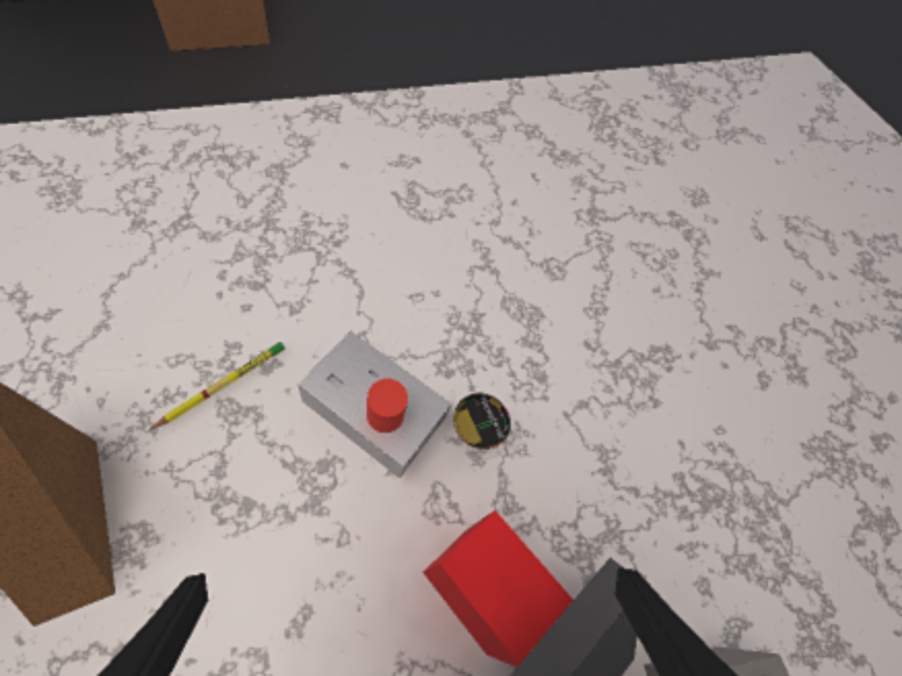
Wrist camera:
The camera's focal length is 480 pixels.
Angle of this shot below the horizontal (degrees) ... 60
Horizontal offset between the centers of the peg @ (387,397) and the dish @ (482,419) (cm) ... 8.8
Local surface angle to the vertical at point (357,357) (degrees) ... 90
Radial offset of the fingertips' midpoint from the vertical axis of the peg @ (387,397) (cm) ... 13.1
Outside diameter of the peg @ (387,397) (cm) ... 3.1
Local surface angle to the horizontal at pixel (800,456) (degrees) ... 0
